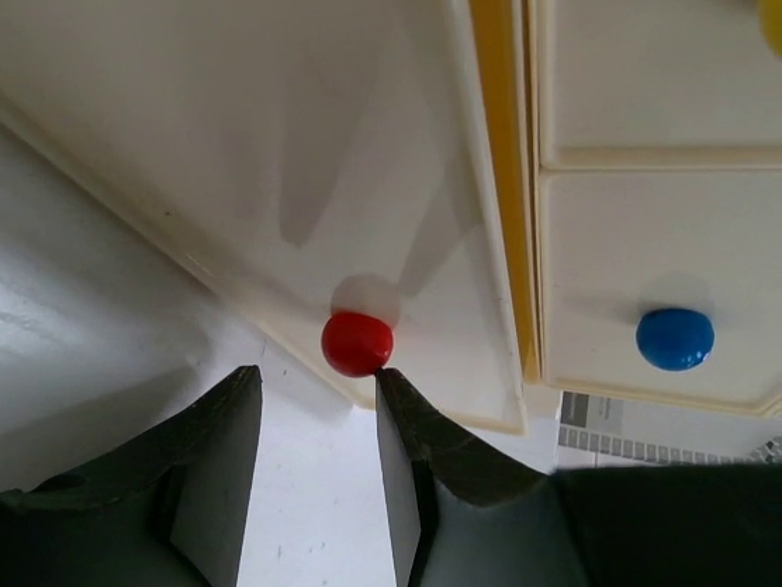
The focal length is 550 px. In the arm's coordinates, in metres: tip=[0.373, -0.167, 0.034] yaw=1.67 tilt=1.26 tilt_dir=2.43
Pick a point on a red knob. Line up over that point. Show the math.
Red knob: pixel (357, 341)
Where the gripper would land: (314, 377)
Offset right in the image ≈ 0.001 m
Offset up in the image ≈ 0.011 m
Image right, in the arm's axes = (cos(yaw), sin(yaw)) = (cos(1.67), sin(1.67)) = (-0.099, 0.995)
Image up, in the arm's axes = (-sin(yaw), cos(yaw)) = (-0.995, -0.099)
Move = offset right · image right + offset up · image up = 0.001 · (-0.099, 0.995) + 0.011 · (-0.995, -0.099) = (-0.011, 0.000) m
New position = tip + move = (0.373, -0.167) + (-0.011, 0.000) = (0.362, -0.167) m
Length of the move = √((-0.011)² + 0.000²) = 0.011 m
Lined up before the move (within 0.02 m)? 0.011 < 0.02, so yes
